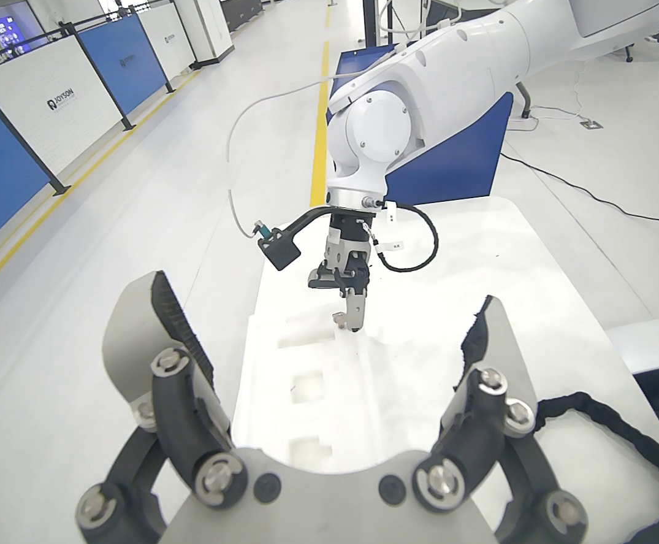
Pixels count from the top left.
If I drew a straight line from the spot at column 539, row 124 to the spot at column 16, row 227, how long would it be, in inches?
About 173.4 in, straight-line.

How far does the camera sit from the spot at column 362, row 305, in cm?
That's 40.4 cm.

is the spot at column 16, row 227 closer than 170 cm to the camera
no

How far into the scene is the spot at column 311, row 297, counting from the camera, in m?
Around 0.591 m.

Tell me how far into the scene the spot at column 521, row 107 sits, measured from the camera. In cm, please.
That's 234.6 cm.

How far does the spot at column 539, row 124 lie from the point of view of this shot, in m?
Estimated at 2.119 m.

